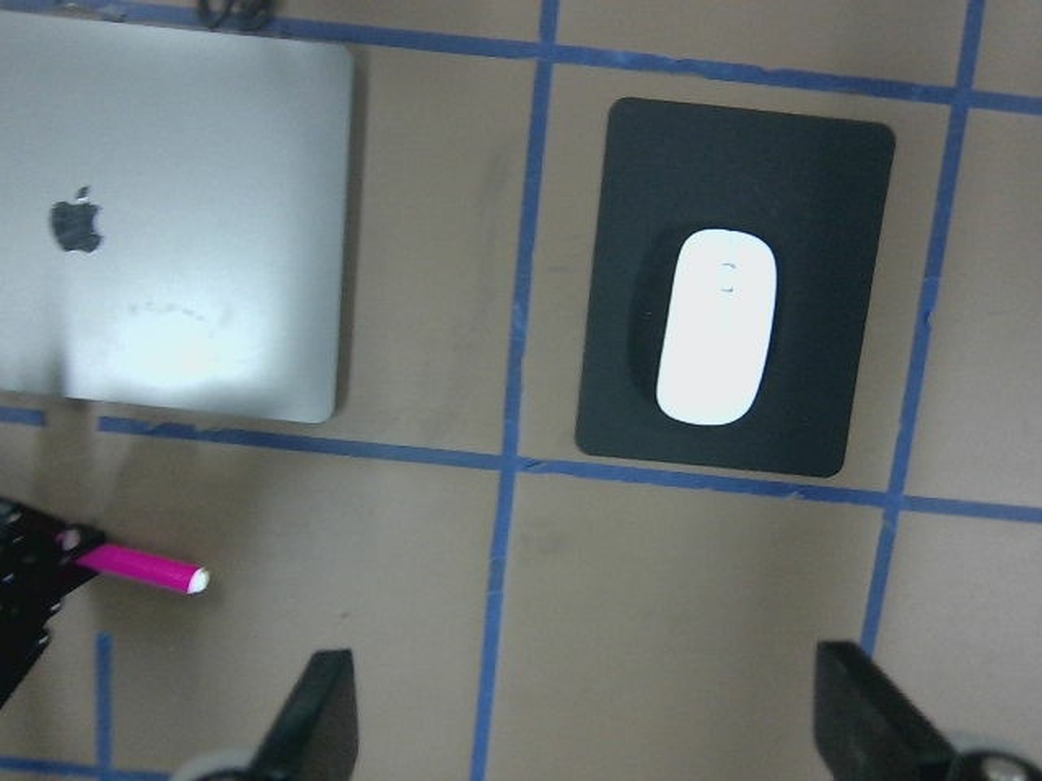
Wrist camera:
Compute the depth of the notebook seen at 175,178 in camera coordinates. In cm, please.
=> Around 42.8 centimetres.
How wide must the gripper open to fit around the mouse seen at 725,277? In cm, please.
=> Roughly 5.9 centimetres.
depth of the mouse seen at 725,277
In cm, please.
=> Somewhere near 42.0 centimetres.
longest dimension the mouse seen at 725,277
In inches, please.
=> Best guess, 4.4 inches.
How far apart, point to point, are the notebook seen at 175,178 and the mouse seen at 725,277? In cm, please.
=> Around 31.7 centimetres, point to point.
